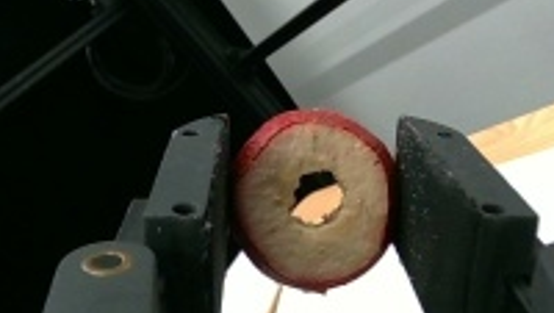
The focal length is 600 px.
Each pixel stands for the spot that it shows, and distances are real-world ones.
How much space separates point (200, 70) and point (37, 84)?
16.72 inches

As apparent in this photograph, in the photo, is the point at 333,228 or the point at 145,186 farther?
the point at 145,186

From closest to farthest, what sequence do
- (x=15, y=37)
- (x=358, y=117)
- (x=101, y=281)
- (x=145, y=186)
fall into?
(x=101, y=281) < (x=15, y=37) < (x=145, y=186) < (x=358, y=117)

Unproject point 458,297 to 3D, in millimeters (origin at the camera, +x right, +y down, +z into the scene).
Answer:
(24, 19, 82)

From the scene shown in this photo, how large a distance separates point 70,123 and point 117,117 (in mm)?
130

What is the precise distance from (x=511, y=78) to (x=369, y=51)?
15.83 inches

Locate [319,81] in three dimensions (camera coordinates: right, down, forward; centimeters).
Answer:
(13.6, -24.1, 193.0)

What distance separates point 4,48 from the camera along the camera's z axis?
142.9cm

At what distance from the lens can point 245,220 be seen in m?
0.109

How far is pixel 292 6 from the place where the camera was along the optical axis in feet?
5.841

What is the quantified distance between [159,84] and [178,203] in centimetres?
161.5

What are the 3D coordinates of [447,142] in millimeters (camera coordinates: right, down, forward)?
(27, -2, 98)

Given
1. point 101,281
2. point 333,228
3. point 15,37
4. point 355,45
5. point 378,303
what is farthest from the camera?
point 355,45

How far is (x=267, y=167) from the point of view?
108 millimetres

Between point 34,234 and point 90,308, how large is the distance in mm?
1439

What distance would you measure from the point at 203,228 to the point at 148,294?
1.3 centimetres

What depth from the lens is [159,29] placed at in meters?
1.601

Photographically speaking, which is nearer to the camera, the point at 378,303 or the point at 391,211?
the point at 391,211

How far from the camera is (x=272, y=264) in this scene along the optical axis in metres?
0.110

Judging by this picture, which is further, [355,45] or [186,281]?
[355,45]

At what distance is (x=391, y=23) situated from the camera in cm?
167.7

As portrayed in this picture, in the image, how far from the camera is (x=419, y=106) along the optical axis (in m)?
1.786

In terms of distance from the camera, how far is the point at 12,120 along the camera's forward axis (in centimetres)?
140.1
